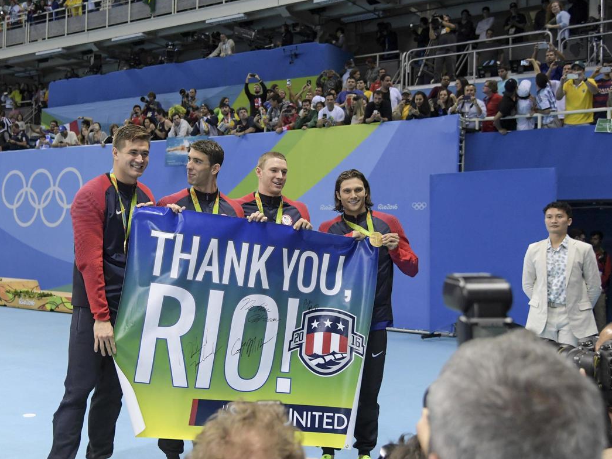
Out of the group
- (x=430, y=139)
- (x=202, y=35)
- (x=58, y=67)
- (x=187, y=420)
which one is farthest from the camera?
(x=58, y=67)

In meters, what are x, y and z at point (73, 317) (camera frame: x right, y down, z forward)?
(-1.25, 0.47, 3.89)

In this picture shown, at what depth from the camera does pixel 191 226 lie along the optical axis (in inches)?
157

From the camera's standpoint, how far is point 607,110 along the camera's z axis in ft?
31.2

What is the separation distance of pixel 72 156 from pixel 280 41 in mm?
6079

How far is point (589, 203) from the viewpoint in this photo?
10.3 meters

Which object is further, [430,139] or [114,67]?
[114,67]

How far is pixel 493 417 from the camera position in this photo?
40.1 inches

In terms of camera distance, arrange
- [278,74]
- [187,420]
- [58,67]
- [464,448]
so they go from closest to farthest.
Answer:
[464,448] → [187,420] → [278,74] → [58,67]

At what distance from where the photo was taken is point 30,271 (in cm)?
1530

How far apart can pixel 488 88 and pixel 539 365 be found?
9.97m

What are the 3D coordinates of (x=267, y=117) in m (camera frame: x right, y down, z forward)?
(-0.68, -1.98, 12.93)

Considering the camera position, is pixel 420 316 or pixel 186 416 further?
pixel 420 316

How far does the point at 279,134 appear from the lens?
12.0 meters

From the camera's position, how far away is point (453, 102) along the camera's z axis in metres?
10.9

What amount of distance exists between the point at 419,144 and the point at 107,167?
20.9 feet

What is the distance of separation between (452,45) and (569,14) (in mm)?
2846

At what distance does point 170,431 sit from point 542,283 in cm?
362

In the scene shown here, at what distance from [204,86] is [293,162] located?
21.8 ft

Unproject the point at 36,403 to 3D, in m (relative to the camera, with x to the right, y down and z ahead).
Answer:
(-2.24, 1.44, 6.01)

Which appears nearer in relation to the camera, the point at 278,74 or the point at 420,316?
the point at 420,316

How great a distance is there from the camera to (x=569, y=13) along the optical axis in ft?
46.0

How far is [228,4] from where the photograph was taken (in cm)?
1834
